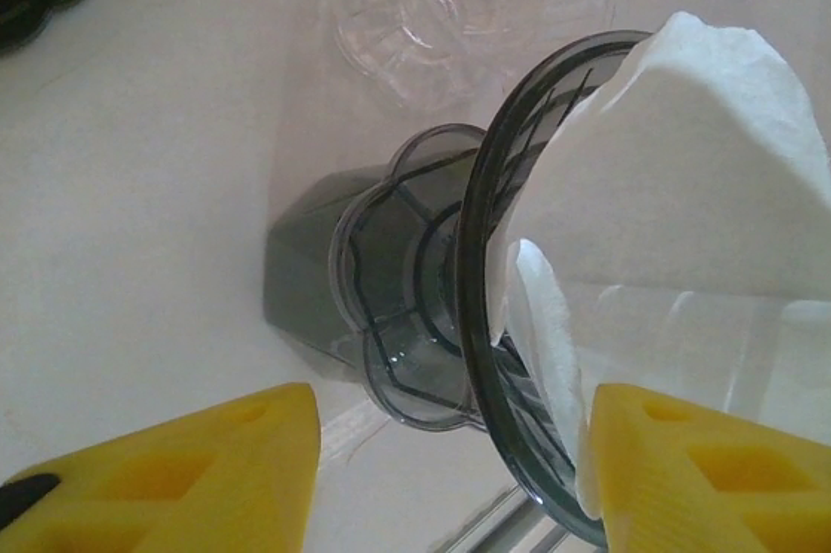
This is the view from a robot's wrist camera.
Input: In the camera view, is neither 'the gripper is right of the white coffee filter @ column 686, row 182' nor 'the white coffee filter @ column 686, row 182 is left of the gripper' false?
Output: No
Input: Which direction, left or right, do you sweep the white coffee filter @ column 686, row 182 to get it farther from the gripper, as the camera sees it?
Output: Right
